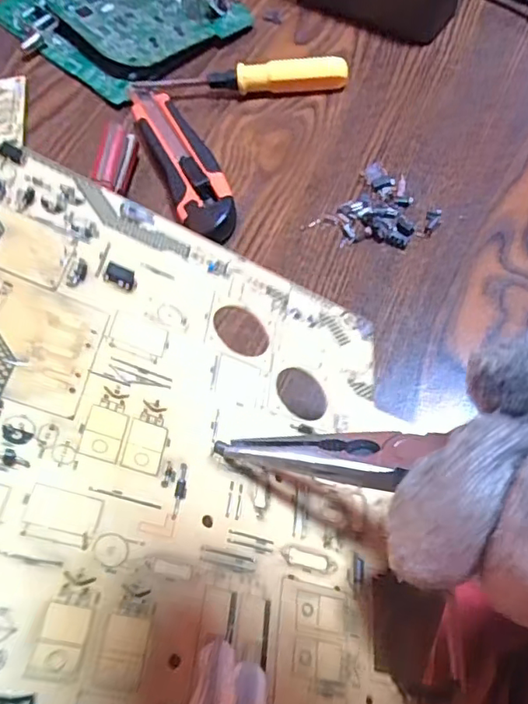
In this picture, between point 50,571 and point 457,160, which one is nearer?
point 50,571

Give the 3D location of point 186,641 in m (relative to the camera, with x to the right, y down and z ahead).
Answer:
(-0.021, 0.078, 0.145)

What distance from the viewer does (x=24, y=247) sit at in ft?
0.637

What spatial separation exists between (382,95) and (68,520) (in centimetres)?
39.9

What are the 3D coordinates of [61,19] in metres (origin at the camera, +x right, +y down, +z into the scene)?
(-0.159, -0.263, 0.500)

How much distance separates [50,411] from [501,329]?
0.265 m

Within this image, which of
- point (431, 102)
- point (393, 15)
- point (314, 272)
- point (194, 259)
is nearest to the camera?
point (194, 259)

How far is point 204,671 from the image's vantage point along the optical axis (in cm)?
14.2

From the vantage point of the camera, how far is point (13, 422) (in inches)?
6.22

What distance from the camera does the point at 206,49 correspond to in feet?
1.589

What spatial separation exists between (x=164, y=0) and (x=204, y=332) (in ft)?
1.346

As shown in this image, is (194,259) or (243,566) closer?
(243,566)

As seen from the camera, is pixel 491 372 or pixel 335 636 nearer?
pixel 491 372

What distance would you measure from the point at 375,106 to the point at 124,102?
19.1 centimetres

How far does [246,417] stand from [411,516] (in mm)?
81

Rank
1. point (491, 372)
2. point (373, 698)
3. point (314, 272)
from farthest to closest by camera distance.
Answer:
point (314, 272) → point (373, 698) → point (491, 372)

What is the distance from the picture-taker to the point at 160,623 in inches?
5.71

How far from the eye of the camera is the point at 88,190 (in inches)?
8.78

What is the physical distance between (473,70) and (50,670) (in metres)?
0.477

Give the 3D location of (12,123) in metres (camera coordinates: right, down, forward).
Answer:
(-0.189, -0.171, 0.470)

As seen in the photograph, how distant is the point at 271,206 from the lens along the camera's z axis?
40.2 cm

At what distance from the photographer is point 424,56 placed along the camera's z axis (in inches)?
17.59

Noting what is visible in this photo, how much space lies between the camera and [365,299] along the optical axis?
356 millimetres
